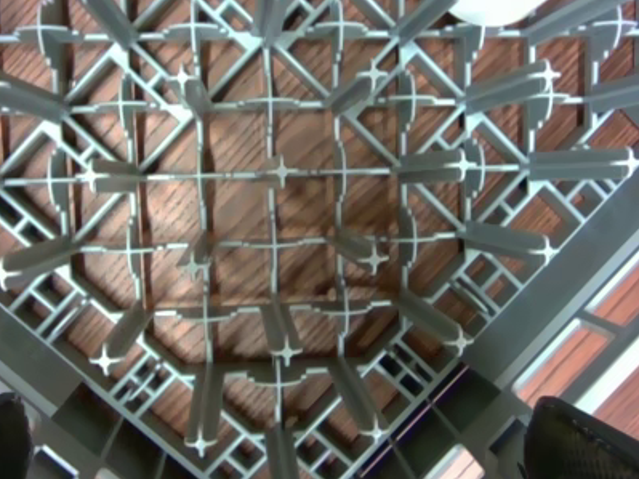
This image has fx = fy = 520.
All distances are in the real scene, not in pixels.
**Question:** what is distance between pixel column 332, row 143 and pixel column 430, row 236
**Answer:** 7.5 cm

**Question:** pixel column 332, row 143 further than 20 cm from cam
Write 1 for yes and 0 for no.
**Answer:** 1

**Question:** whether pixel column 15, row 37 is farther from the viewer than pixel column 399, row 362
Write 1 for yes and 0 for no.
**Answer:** 0

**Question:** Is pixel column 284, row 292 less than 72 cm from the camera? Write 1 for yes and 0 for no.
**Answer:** 1

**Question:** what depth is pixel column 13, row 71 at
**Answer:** 26.4 cm

